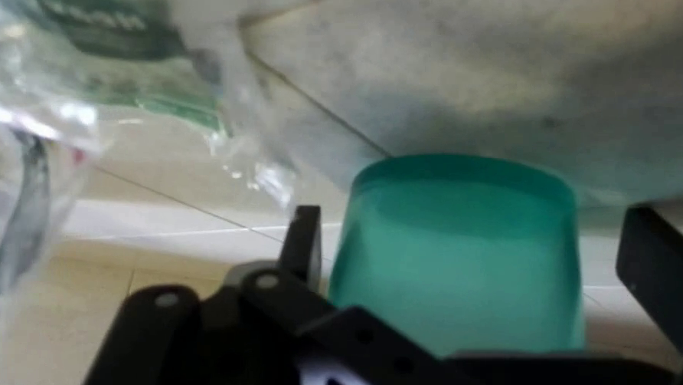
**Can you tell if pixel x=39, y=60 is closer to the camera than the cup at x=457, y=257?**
yep

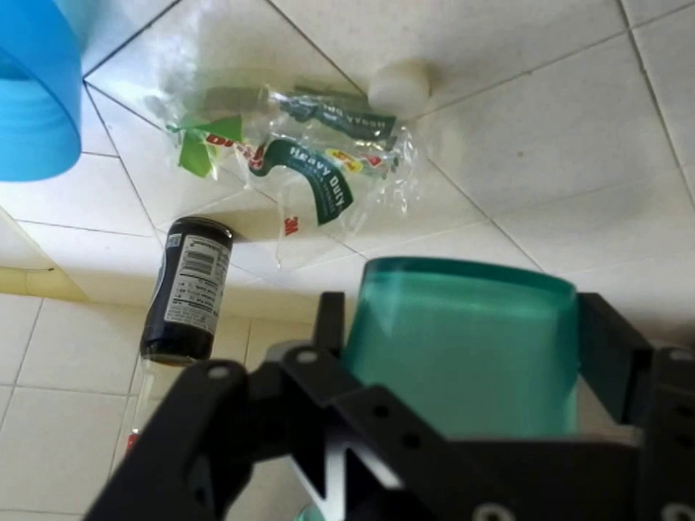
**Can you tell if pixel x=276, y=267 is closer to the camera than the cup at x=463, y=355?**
nope

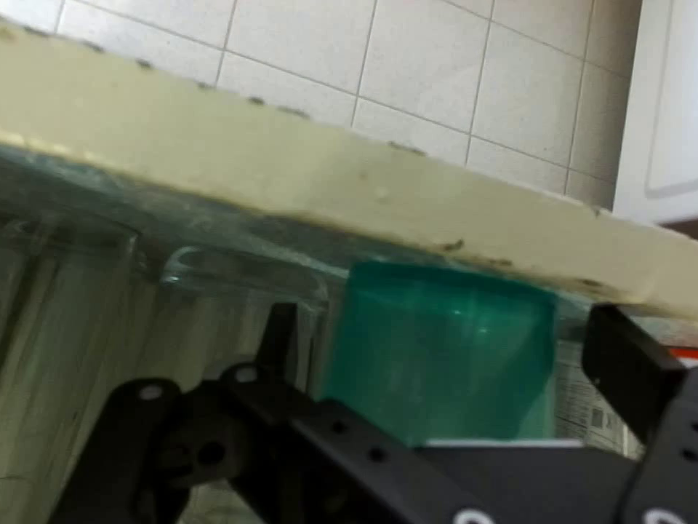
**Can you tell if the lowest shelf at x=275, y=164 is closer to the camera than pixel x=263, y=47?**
yep

